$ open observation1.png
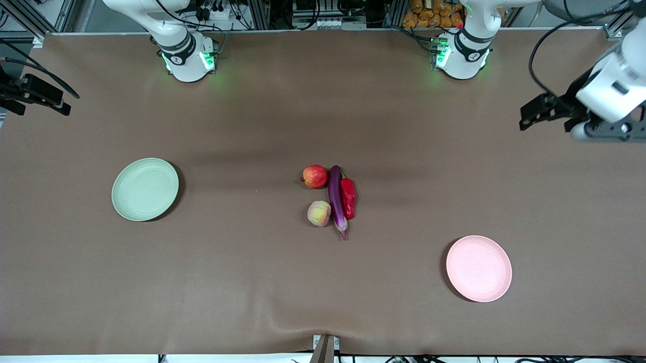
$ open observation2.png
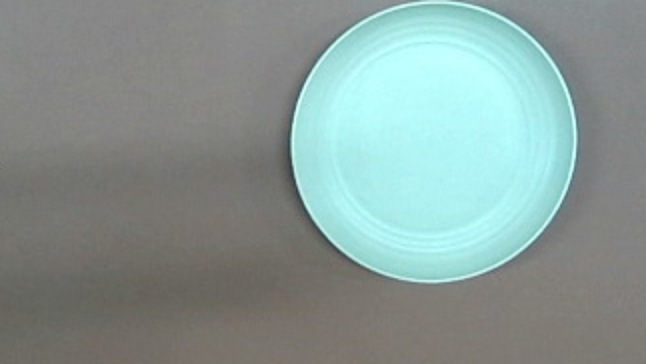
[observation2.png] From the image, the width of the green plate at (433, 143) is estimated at 22.7 cm.
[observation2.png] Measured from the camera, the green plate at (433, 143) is 62.8 cm away.
